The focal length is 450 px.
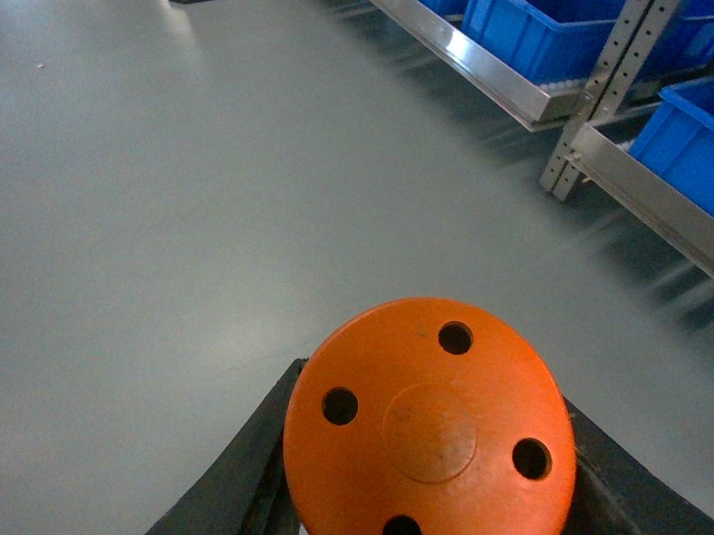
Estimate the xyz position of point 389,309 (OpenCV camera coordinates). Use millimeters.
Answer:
(4, 5, 75)

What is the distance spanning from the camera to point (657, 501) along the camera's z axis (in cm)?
6.6

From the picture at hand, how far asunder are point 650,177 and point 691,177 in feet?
0.242

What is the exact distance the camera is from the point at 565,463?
0.077 metres

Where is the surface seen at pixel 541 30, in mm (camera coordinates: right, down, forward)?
(448, -622, 1118)

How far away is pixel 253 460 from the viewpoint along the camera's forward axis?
2.50 inches

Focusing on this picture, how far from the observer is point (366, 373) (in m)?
0.071

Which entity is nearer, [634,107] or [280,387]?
[280,387]

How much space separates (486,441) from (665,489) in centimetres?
2.8

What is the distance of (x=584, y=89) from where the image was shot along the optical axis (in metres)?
1.173

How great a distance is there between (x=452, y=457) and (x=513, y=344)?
0.021 metres

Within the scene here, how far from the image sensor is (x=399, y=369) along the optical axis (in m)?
0.071

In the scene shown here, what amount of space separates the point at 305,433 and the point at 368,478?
1.2 cm

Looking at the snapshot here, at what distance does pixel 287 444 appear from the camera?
68 mm

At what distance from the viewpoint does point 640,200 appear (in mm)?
1028

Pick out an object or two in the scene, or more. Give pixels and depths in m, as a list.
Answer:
- orange cap [430, 418]: 0.068 m

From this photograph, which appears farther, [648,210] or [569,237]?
[569,237]

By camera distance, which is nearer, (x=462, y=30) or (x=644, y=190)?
(x=644, y=190)
